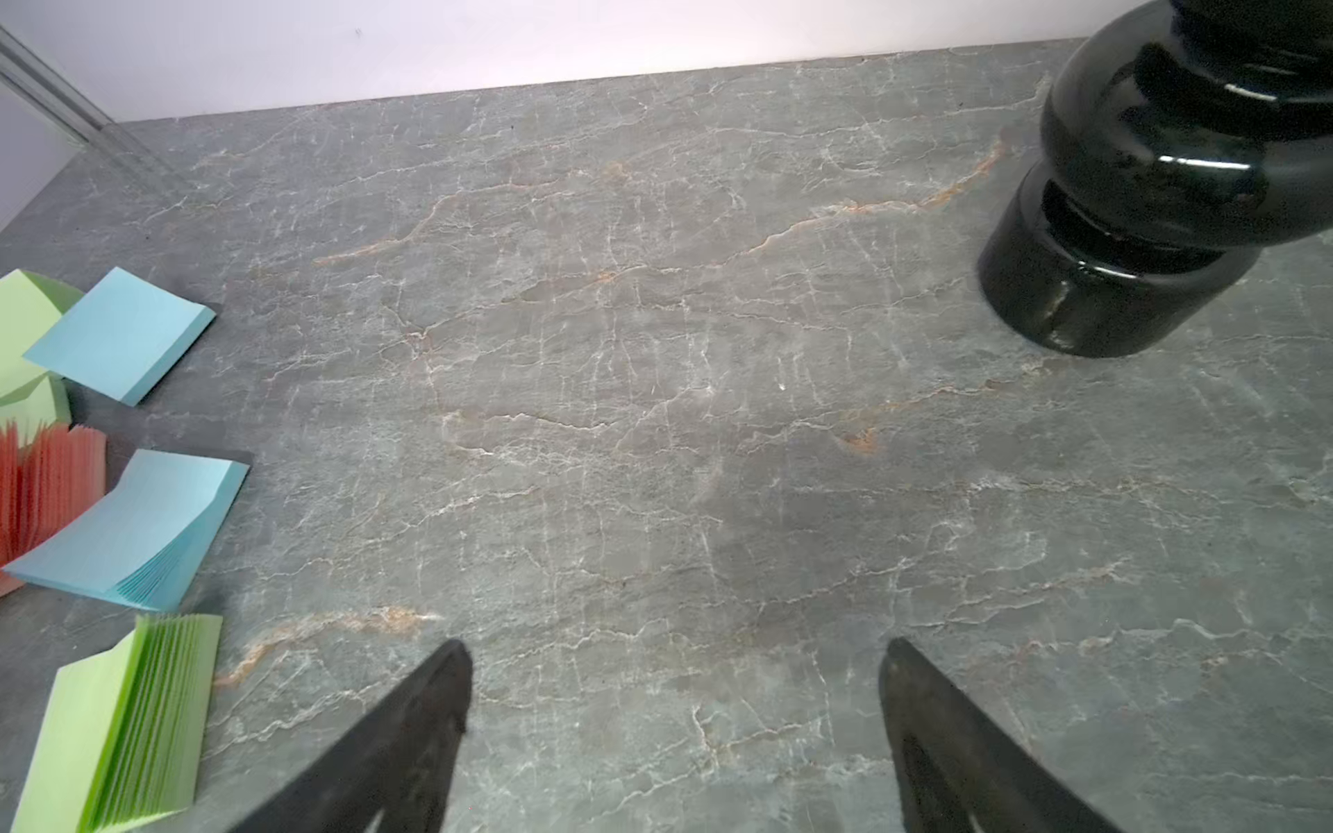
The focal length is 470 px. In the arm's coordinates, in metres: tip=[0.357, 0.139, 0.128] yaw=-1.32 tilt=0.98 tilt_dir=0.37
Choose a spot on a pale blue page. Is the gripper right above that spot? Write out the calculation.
Pale blue page: pixel (127, 337)
Going straight down, the gripper lands at: (719, 679)
Error right in the image: about -0.398 m
Error up in the image: about 0.188 m
Image right, in the arm's axes = (cos(yaw), sin(yaw)) = (cos(-1.32), sin(-1.32)) = (0.248, -0.969)
Image up, in the arm's axes = (-sin(yaw), cos(yaw)) = (0.969, 0.248)
Move = error right * image right + error up * image up = -0.398 * (0.248, -0.969) + 0.188 * (0.969, 0.248) = (0.083, 0.432) m
Target = tip + move = (0.357, 0.139) + (0.083, 0.432) = (0.440, 0.571) m
Length of the move = sqrt(0.083^2 + 0.432^2) = 0.440 m
Lined up (within 0.02 m)? 0.440 >= 0.02, so no
